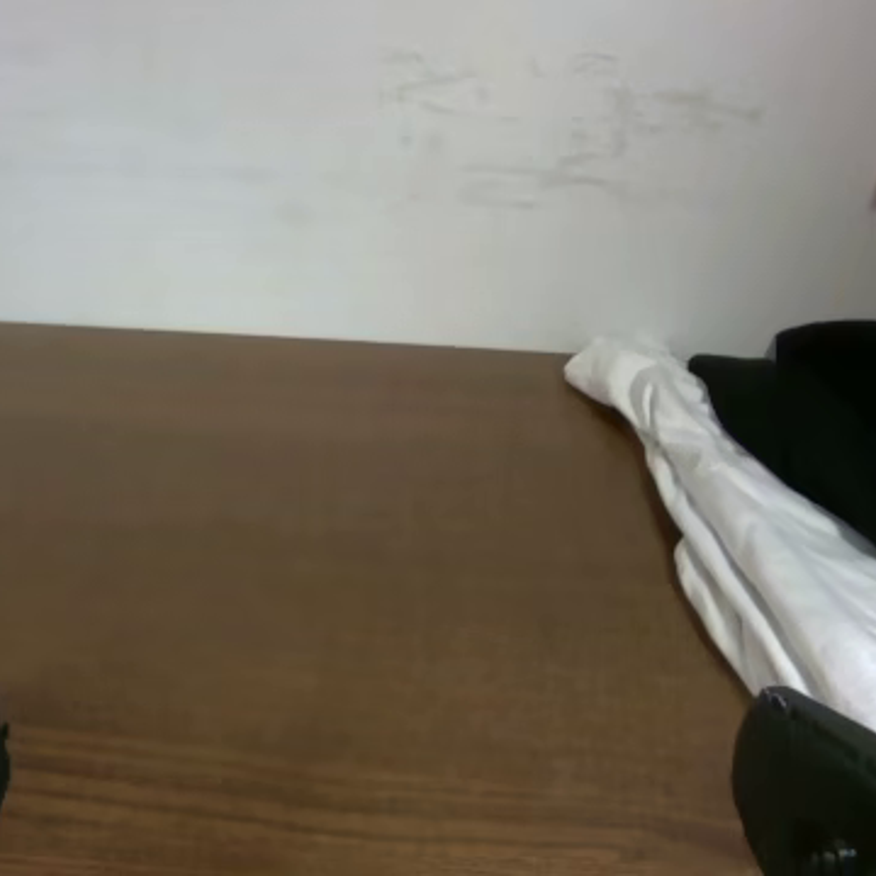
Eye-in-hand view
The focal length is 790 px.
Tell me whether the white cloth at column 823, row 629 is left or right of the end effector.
The white cloth? right.
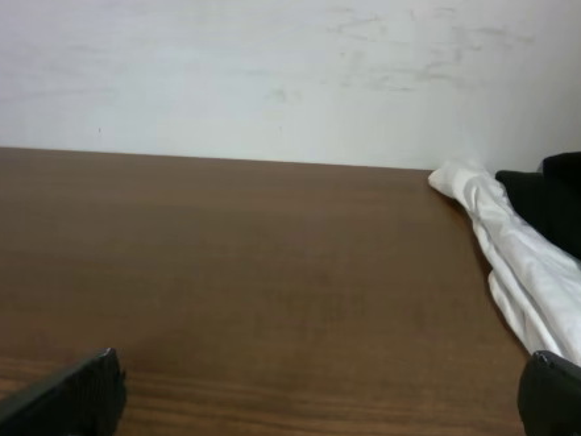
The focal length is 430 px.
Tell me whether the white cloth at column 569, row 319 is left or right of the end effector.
The white cloth? right.
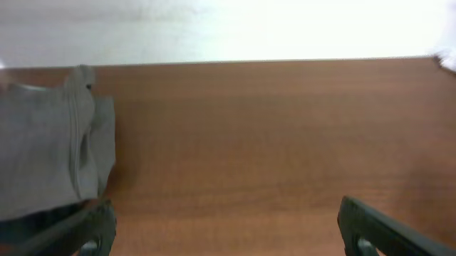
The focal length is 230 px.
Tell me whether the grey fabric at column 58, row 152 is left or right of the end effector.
The grey fabric? left.
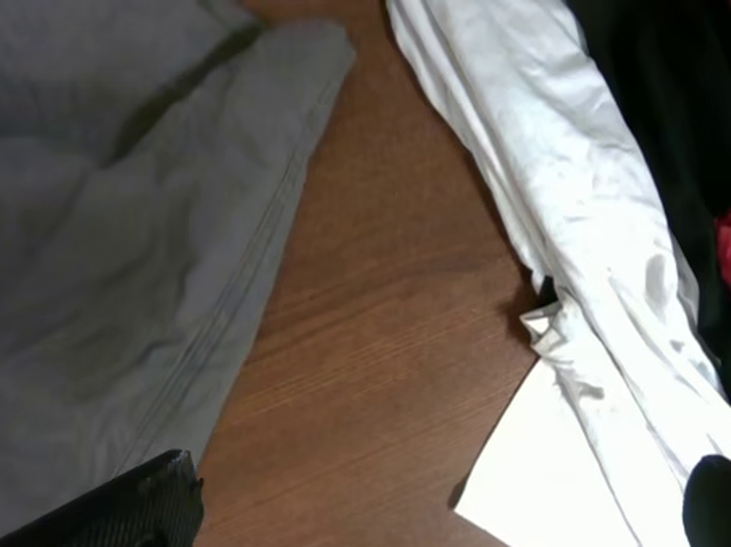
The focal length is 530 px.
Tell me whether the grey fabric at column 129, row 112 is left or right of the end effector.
The grey fabric? left.
